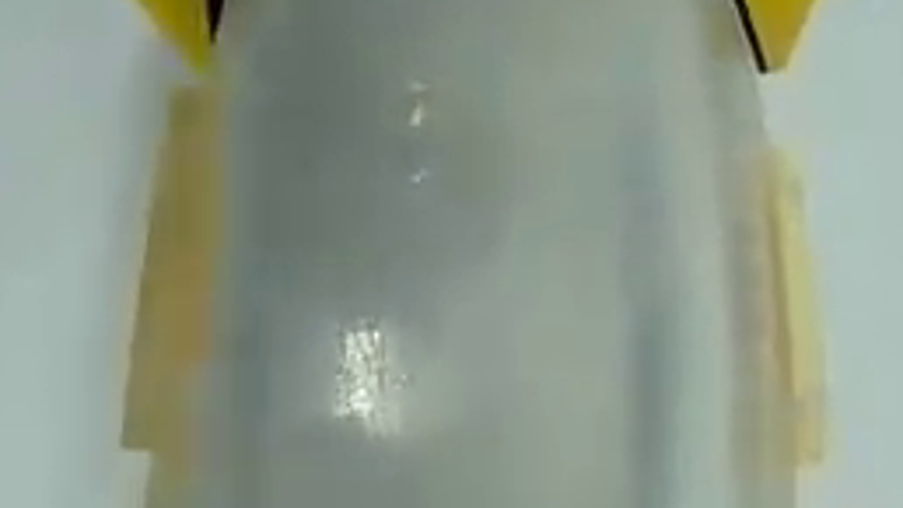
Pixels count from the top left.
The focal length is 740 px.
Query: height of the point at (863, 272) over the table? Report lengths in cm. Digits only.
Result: 0.0
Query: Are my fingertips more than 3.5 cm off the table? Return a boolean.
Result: True
